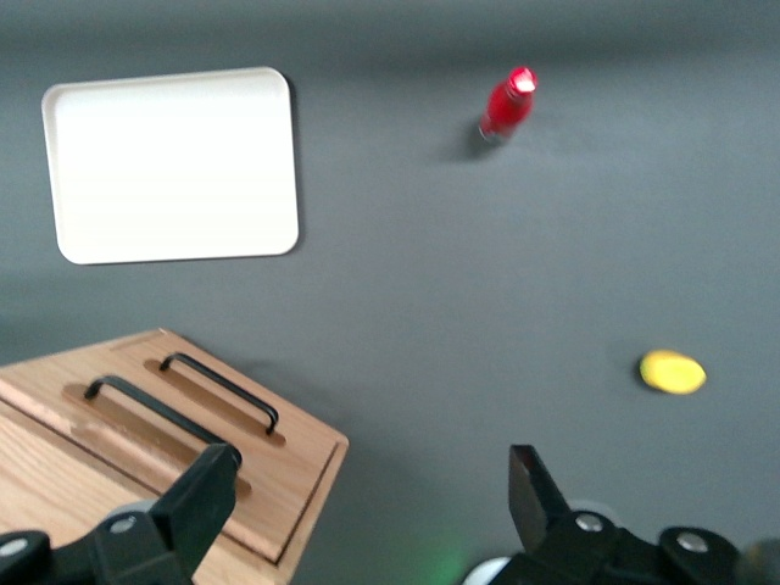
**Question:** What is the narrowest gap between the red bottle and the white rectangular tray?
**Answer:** 26.9 cm

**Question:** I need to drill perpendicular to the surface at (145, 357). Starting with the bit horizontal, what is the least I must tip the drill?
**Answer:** 7 degrees

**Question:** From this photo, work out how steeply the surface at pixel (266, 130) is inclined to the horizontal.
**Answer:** 1 degree

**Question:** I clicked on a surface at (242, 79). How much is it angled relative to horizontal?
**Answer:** 0 degrees

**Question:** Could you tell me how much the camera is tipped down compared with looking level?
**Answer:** 83 degrees

